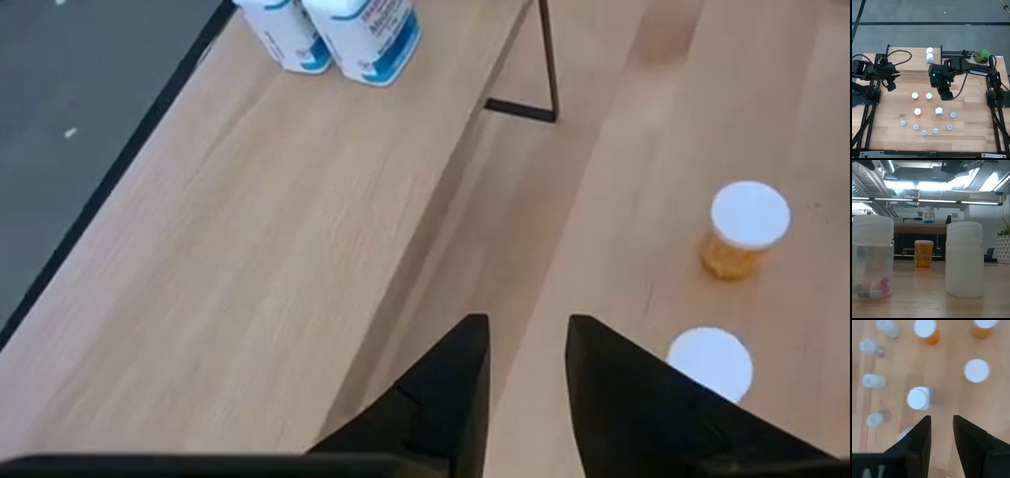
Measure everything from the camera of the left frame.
Operator: camera to the surface at (x=69, y=66) distance pls
Give it in centimeters.
Robot: Around 203.8 centimetres
Operator: Please report the distance between the lens and the surface at (x=846, y=298). Give it in centimeters.
Robot: Around 36.1 centimetres
Operator: For my depth test, please say which of the surface at (x=135, y=4) and the shelf located at (x=292, y=228) is the farther object.
Robot: The surface at (x=135, y=4)
Operator: What depth does the camera see the surface at (x=722, y=389) at (centimeters)?
Robot: Around 30.1 centimetres
Operator: Under 30 centimetres from the camera, the surface at (x=650, y=135)? True or false?
Robot: False
Operator: need distance the shelf located at (x=292, y=228) to the surface at (x=69, y=66)
Give it in centimeters.
Robot: Around 212.7 centimetres
Operator: Tell me the distance from the viewpoint to the surface at (x=43, y=257). Give it in centimeters.
Robot: Around 168.0 centimetres
Operator: Looking at this photo, what's the depth of the surface at (x=312, y=54) (centimeters)?
Robot: Around 35.0 centimetres
